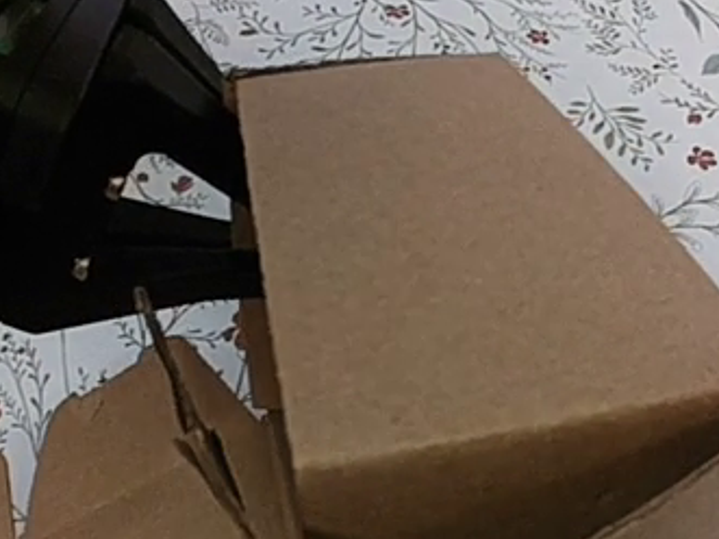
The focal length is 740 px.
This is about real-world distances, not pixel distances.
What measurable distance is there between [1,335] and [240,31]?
0.236 m

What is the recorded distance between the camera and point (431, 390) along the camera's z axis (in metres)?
0.073

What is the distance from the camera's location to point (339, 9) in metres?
0.458

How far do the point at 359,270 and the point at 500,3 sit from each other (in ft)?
1.349

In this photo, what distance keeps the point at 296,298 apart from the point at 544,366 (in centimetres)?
2.9

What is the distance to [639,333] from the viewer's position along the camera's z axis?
8.1 centimetres

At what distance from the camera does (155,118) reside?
13.2 cm

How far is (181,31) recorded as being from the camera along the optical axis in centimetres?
15.5

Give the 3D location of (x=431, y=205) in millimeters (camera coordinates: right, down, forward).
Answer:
(10, -9, 101)

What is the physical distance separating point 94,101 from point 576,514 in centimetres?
10.2

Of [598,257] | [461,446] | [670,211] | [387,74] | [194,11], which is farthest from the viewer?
[194,11]

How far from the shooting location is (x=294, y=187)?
104mm

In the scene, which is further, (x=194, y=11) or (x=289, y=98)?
(x=194, y=11)

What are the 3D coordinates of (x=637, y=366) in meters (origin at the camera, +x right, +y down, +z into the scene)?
(0.030, 0.010, 0.077)

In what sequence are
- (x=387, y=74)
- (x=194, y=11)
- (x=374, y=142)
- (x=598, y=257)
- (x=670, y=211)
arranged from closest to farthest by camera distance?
(x=598, y=257) < (x=374, y=142) < (x=387, y=74) < (x=670, y=211) < (x=194, y=11)

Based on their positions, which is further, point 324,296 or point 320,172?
point 320,172

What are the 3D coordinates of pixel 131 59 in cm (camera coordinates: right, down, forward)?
(-4.2, -3.8, 12.9)

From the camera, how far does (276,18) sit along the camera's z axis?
1.504 feet

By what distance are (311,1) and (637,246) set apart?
41.7 cm

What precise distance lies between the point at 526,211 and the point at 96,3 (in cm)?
9.3

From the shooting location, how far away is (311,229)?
0.314ft

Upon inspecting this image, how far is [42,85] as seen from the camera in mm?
104

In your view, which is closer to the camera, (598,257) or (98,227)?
(598,257)
